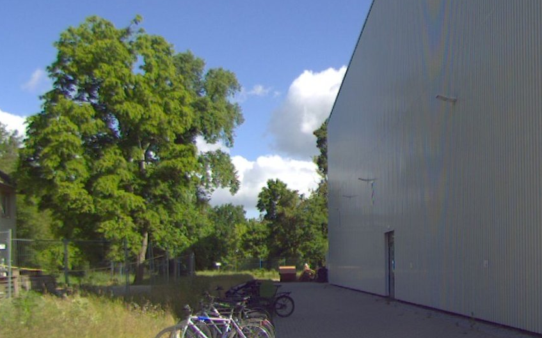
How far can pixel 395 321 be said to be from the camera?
1526 cm

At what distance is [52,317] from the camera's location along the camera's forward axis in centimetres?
1075

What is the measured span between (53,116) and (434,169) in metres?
31.6

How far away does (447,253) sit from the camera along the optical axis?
17.6 metres

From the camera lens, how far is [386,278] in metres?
28.3

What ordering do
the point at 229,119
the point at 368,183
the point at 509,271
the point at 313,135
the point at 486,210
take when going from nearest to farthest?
1. the point at 509,271
2. the point at 486,210
3. the point at 368,183
4. the point at 229,119
5. the point at 313,135

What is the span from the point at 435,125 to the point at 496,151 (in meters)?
5.56

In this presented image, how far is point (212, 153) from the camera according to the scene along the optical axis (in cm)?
6535

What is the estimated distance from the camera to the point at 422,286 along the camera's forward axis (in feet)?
67.3

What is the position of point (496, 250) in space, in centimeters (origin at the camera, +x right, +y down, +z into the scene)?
(511, 174, 1361)

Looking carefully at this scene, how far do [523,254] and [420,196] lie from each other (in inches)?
352

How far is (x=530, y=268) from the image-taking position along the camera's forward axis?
1178 centimetres

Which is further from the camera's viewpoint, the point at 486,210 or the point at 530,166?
the point at 486,210

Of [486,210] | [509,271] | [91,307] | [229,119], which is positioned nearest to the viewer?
[91,307]

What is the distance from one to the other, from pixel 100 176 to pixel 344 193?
15.8 metres

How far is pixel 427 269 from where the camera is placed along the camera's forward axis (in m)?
20.0

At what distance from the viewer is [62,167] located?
4390 centimetres

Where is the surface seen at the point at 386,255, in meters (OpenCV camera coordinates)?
(5.30, 3.74, 28.31)

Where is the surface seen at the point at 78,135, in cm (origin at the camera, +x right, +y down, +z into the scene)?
(-1377, -213, 5053)

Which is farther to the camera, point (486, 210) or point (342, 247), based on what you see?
point (342, 247)

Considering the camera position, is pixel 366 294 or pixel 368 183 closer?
pixel 366 294

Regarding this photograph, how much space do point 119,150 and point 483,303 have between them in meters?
38.3

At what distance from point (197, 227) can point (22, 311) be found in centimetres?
5212
